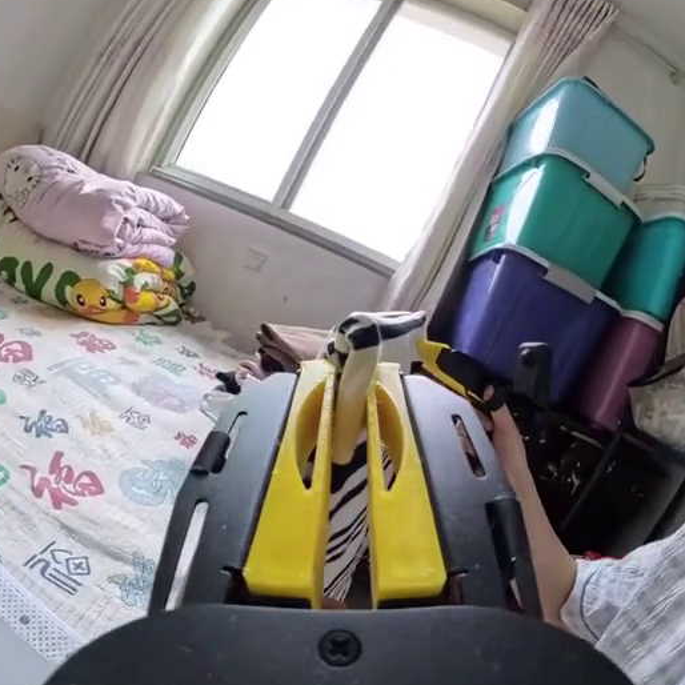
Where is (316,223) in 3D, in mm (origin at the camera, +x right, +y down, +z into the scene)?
(-140, -638, 1946)

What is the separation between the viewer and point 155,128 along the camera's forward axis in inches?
66.87

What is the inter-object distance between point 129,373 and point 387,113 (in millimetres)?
1778

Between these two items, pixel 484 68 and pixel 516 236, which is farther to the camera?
pixel 484 68

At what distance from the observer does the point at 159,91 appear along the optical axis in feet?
5.263

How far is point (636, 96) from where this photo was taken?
50.68 inches

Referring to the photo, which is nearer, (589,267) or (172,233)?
(589,267)

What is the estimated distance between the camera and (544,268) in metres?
0.992

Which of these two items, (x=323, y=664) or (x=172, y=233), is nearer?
(x=323, y=664)

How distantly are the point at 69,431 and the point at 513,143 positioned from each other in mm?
1731

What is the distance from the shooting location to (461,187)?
56.81 inches

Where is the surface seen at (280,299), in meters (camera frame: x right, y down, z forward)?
(-0.296, -0.208, 1.769)

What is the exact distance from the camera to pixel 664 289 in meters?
0.886

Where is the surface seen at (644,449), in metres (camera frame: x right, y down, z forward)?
(1.012, 0.352, 0.973)

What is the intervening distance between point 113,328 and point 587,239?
5.332 feet

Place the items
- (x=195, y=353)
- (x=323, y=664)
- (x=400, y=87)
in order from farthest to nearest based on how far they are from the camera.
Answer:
1. (x=400, y=87)
2. (x=195, y=353)
3. (x=323, y=664)

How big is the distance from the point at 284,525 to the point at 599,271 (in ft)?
4.305

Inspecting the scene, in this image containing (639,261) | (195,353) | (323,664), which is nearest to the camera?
(323,664)

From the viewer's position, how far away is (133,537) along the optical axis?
18.82 inches

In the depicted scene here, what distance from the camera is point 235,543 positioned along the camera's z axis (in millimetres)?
66

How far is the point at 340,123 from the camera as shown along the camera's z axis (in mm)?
1855

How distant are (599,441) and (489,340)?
0.498 m

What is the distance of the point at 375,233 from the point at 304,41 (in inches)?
51.18
